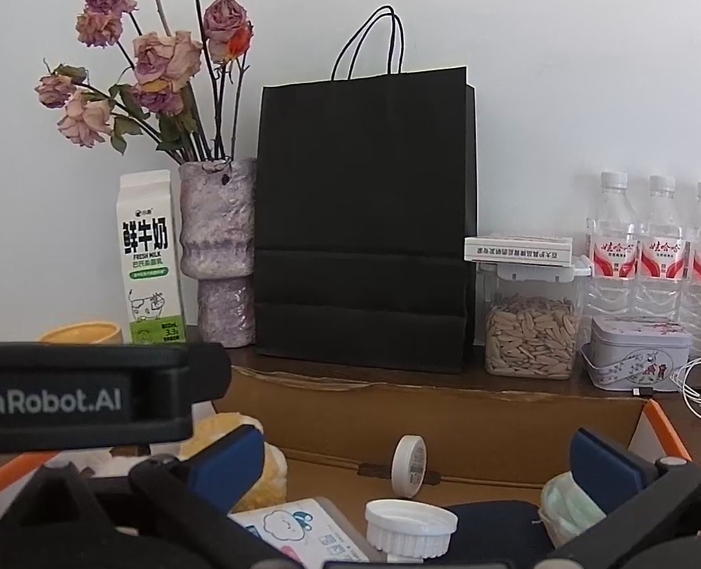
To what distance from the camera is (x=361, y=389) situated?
314 millimetres

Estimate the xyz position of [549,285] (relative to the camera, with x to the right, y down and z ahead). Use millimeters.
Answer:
(200, 0, 459)

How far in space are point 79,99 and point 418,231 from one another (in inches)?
17.73

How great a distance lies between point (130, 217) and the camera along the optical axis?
1.828 feet

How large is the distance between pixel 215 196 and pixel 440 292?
29.4 cm

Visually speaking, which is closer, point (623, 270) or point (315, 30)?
point (623, 270)

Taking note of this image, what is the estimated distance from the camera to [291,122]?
1.774 ft

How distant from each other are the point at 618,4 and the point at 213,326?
67.5 centimetres

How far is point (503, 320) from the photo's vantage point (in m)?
0.479

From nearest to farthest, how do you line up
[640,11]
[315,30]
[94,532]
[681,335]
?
1. [94,532]
2. [681,335]
3. [640,11]
4. [315,30]

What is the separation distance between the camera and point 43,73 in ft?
2.715

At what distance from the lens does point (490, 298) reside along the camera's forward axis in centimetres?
49.1

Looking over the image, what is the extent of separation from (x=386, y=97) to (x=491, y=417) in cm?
36.0

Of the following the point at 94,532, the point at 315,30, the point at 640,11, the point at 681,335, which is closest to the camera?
the point at 94,532

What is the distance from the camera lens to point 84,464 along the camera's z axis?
0.238 metres

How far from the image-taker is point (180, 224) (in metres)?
0.598

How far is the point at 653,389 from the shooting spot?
1.345 feet

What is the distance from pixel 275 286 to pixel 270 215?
0.278 feet

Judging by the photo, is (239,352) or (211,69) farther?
(239,352)

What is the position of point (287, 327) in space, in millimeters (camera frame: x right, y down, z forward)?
(-77, 51, 578)

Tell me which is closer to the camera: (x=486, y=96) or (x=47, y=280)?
(x=486, y=96)

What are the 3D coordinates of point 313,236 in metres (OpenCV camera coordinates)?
(-0.042, -0.054, 0.548)

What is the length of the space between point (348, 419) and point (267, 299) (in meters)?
0.289
